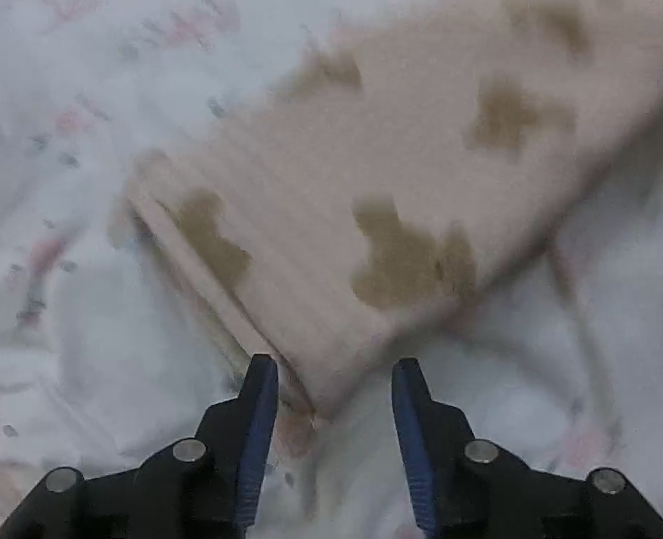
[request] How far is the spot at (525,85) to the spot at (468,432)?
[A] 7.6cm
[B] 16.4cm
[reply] [B]
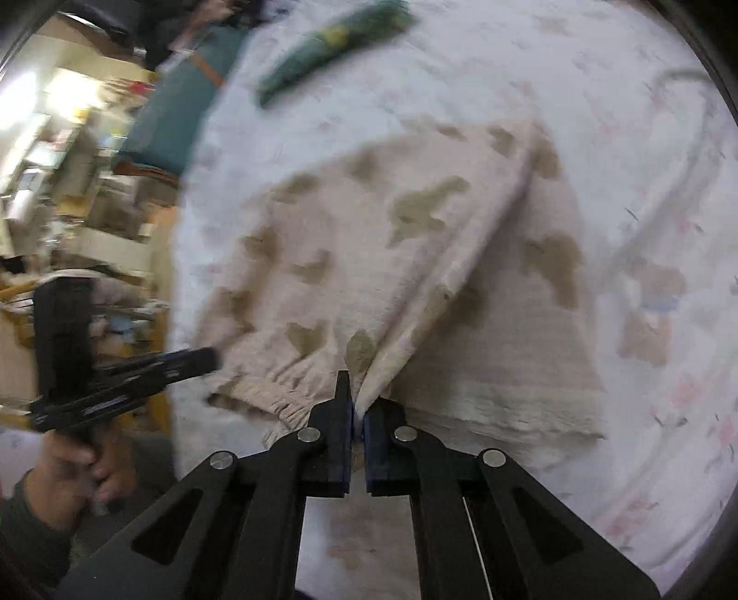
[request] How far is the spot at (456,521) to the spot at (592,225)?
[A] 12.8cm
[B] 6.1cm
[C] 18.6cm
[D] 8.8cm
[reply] [C]
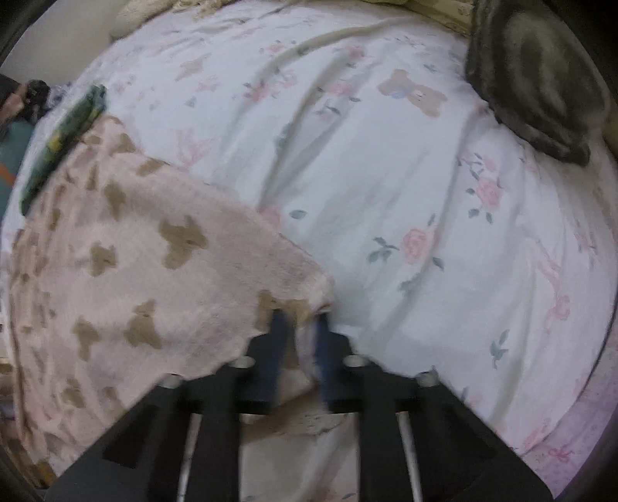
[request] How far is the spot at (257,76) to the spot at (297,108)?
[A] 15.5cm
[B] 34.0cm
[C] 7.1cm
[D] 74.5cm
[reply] [C]
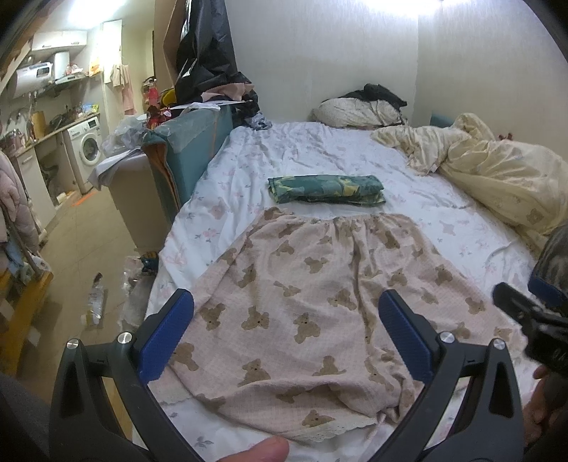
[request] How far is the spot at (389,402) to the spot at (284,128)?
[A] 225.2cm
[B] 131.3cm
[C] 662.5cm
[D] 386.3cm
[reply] [B]
